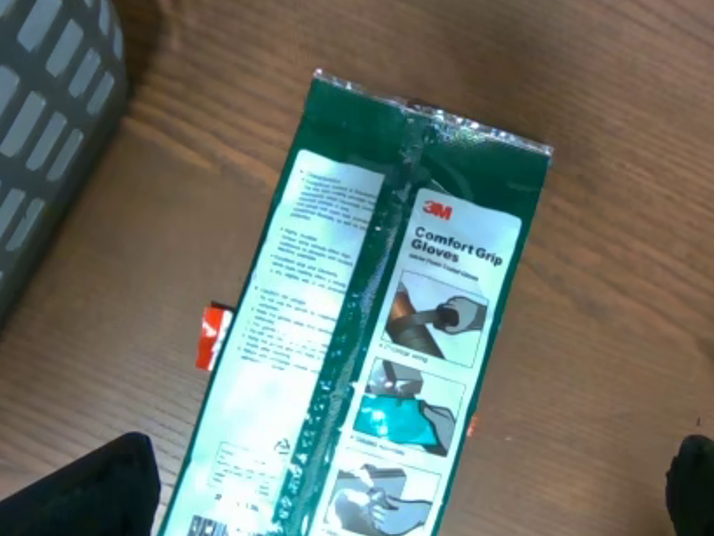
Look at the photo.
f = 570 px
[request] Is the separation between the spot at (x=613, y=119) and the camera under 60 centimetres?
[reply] Yep.
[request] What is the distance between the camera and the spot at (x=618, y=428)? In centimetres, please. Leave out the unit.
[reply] 31.7
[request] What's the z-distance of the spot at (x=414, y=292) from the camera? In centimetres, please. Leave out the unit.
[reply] 29.9
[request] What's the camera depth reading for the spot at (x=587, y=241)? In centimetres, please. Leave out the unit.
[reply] 33.0
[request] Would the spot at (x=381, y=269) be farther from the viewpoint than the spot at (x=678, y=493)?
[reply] Yep.
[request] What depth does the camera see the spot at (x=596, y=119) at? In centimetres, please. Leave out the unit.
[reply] 34.0
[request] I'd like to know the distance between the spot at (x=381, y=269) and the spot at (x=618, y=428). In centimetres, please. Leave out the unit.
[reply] 16.8
